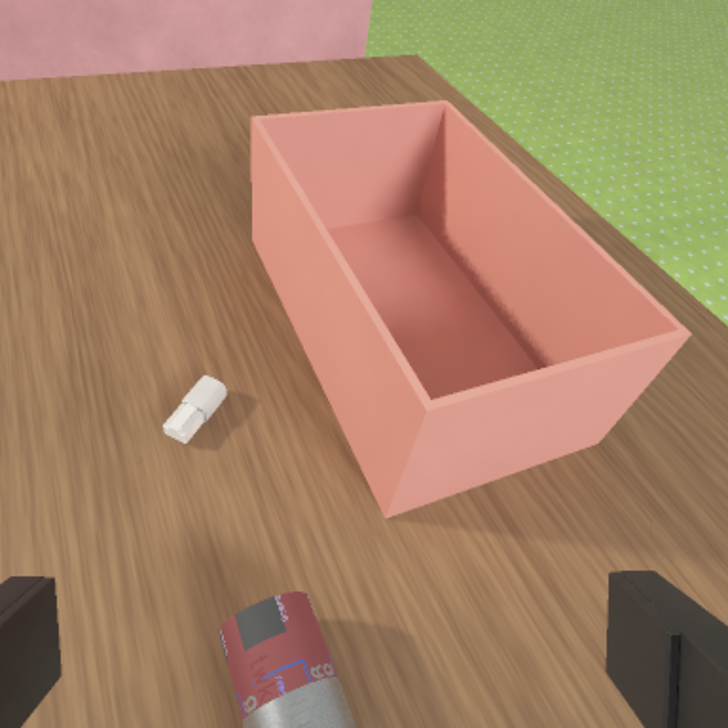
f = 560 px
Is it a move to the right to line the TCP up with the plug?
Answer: No.
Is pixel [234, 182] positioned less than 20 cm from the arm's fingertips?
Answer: No.
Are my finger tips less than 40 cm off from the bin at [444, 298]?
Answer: Yes.
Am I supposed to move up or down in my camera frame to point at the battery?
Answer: Down.
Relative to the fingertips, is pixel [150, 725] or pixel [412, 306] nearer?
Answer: Pixel [150, 725].
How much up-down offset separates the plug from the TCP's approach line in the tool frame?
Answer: 1.6 cm up.
